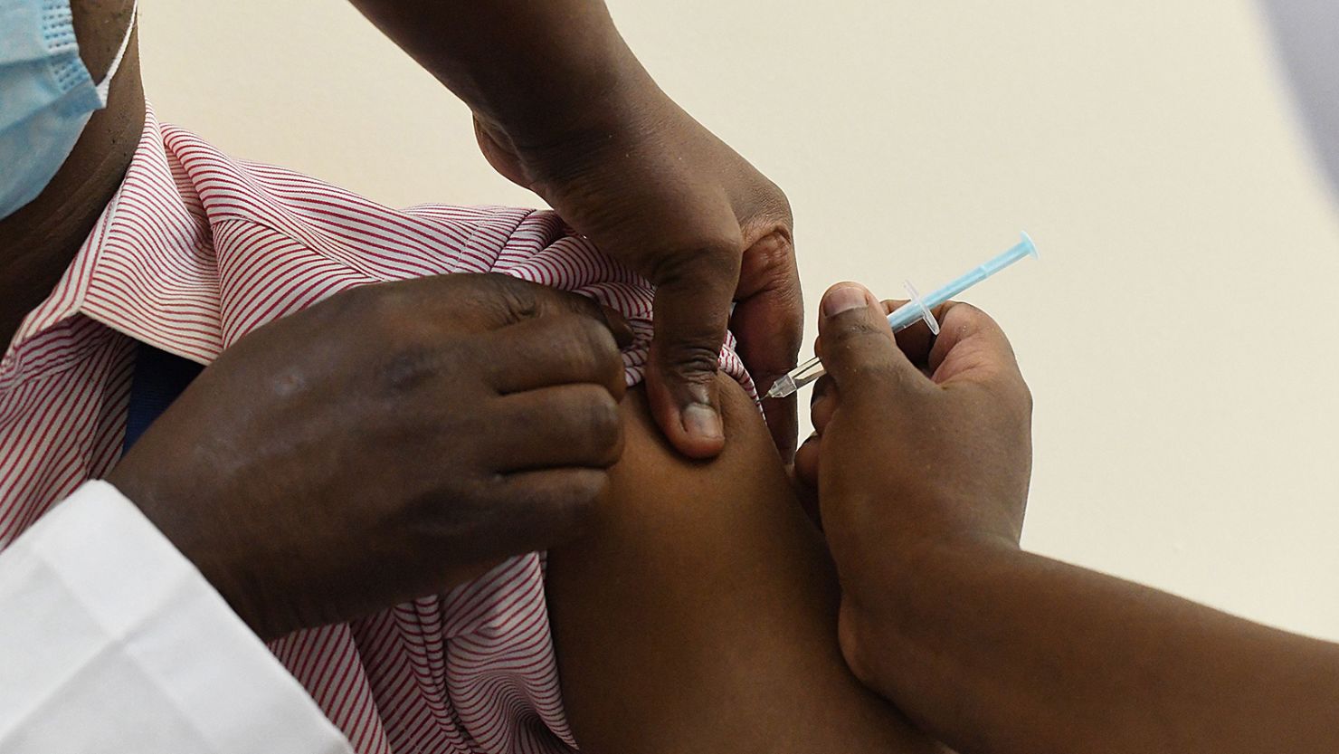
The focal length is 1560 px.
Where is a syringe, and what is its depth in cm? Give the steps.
Pixel: (912, 313)
Edges: (767, 396), (1035, 244)
Span in pixels = √((1035 - 767)² + (396 - 244)²) = 308 px
True span ≈ 10.0 cm
Distance = focal length × true span / span in pixels = 1560 × 10.0 / 308 = 50.6 cm
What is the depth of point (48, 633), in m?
0.362
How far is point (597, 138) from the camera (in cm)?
44.5
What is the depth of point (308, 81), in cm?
63.7
